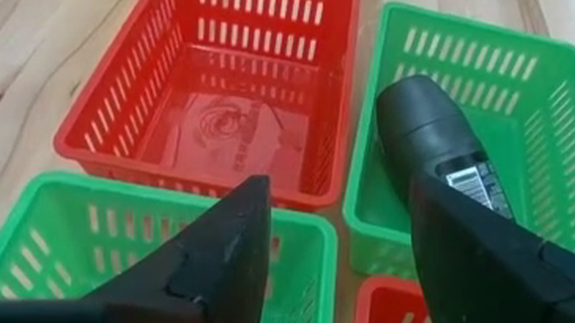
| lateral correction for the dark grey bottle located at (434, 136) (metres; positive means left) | -0.053 |
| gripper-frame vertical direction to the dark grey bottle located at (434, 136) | down |
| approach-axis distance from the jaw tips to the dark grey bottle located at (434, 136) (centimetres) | 13.1 |
